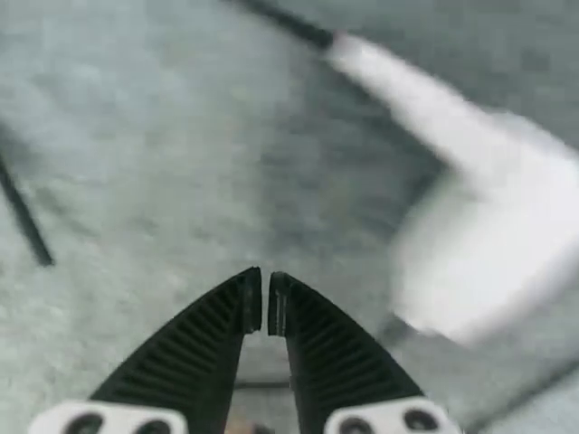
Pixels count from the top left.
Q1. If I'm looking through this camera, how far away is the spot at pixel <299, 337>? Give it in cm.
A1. 9.9 centimetres.

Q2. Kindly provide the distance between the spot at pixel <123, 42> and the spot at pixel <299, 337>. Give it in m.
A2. 0.082 metres.

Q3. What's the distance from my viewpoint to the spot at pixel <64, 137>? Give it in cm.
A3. 11.4 centimetres.

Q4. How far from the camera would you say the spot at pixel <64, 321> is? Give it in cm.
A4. 16.3 centimetres.

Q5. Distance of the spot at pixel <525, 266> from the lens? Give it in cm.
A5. 8.6 centimetres.

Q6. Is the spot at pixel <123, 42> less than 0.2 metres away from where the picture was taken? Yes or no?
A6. Yes.

